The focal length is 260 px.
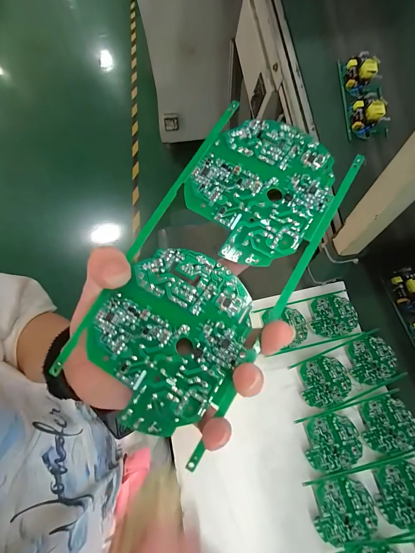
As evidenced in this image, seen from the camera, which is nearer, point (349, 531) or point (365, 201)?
point (365, 201)

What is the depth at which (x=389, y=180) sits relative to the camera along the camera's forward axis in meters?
0.308

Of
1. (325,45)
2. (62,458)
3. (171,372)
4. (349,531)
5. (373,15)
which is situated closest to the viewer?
(171,372)

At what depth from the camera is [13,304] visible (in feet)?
0.930

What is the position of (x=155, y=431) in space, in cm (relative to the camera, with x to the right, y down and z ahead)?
(-2.7, 8.1, 13.4)

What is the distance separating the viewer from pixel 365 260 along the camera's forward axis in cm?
56.7

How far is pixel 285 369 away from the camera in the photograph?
19.54 inches

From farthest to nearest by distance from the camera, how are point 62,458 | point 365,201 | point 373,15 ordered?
point 373,15
point 365,201
point 62,458

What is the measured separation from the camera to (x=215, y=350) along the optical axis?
13.9cm

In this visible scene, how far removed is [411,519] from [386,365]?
0.748 ft

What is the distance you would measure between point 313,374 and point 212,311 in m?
0.428

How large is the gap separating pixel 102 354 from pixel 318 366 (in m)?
0.458

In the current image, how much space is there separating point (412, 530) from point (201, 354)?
53.2 cm

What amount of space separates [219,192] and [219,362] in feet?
0.330

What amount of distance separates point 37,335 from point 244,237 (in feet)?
0.826

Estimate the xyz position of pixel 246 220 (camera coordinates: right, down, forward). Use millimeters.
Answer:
(23, -34, 153)

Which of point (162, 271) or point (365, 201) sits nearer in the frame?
point (162, 271)

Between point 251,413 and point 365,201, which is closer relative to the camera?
point 365,201

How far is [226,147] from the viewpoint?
0.544 ft

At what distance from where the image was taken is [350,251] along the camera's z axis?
43.3 cm

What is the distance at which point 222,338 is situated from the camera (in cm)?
14.0

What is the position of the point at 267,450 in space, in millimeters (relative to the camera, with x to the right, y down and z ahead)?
(107, 313, 458)

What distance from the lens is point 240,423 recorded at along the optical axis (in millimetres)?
488
